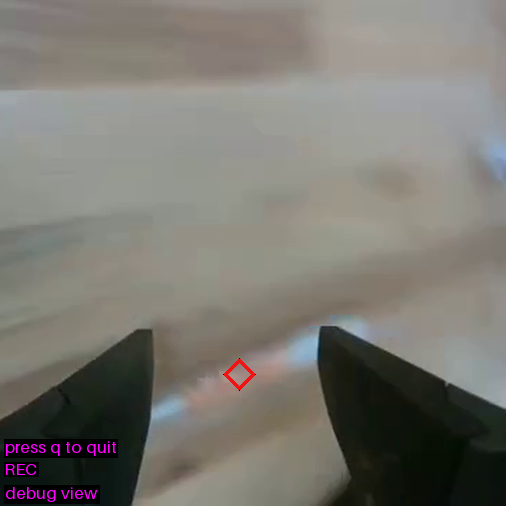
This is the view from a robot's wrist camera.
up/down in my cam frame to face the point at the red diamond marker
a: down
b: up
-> a
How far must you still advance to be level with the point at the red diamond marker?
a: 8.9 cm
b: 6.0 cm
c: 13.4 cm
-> a
